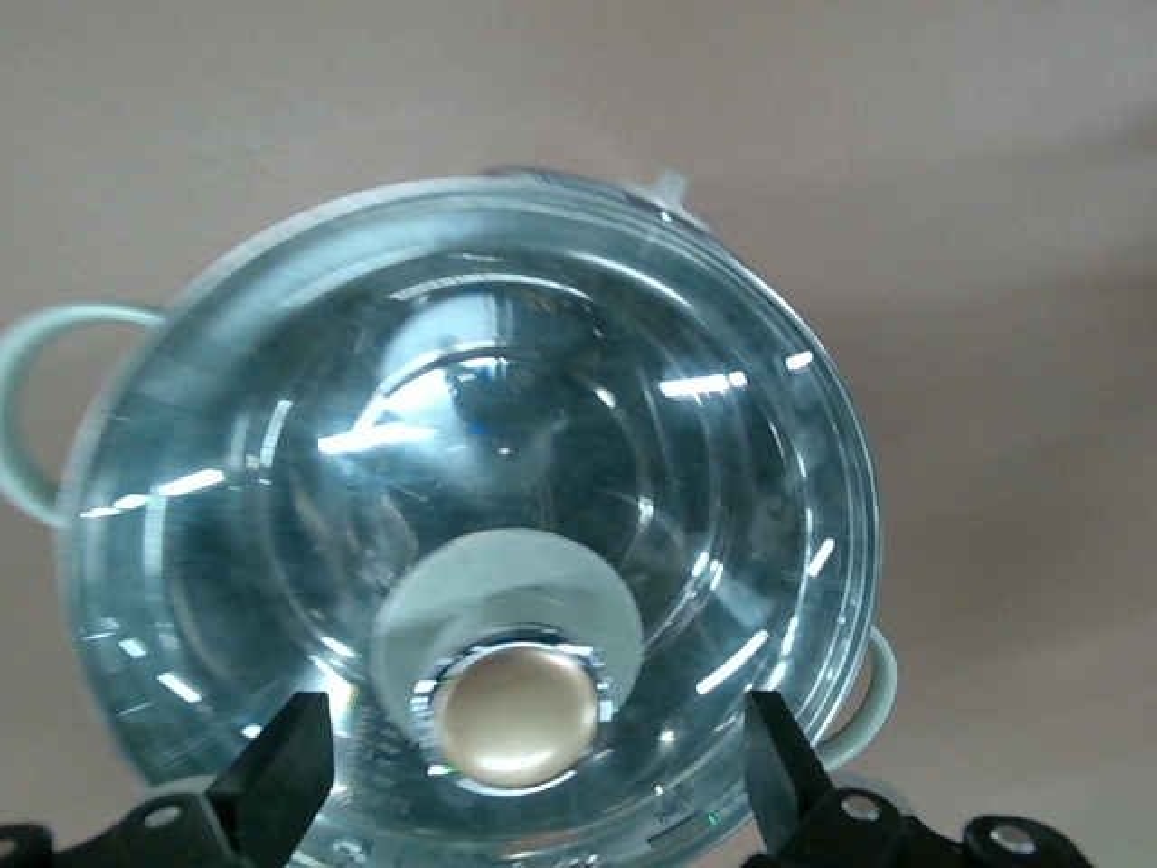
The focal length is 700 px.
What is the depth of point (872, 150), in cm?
33.2
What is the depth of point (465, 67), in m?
0.299
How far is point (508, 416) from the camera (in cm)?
26.3
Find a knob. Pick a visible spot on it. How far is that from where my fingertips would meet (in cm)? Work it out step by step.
Where the fingertips would meet: at (540, 706), depth ≈ 16.4 cm
Knob: at (516, 718), depth ≈ 16.3 cm
Forward = object depth − fingertip depth = 16.3 − 16.4 = -0.1 cm
Right of the fingertips ≈ -0.6 cm
Down from the fingertips ≈ 0.2 cm
Total distance = √(forward² + right² + down²) = √((-0.1)² + (-0.6)² + 0.2²) = 0.6 cm
